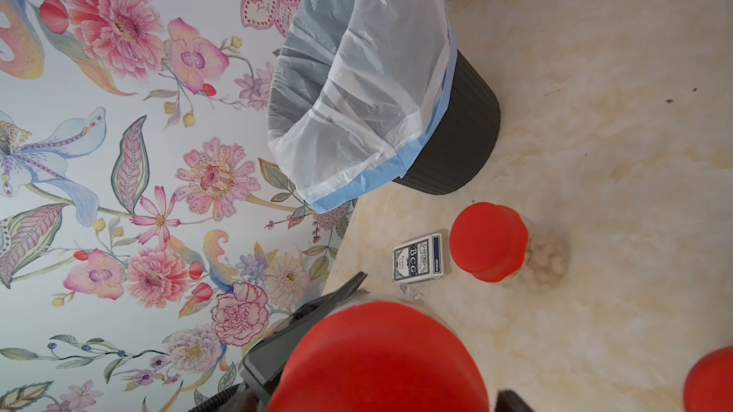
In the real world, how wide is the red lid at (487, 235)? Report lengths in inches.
The red lid at (487, 235) is approximately 2.8 inches in width.
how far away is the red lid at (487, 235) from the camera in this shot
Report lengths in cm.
The distance from the camera to the red lid at (487, 235) is 28.9 centimetres.
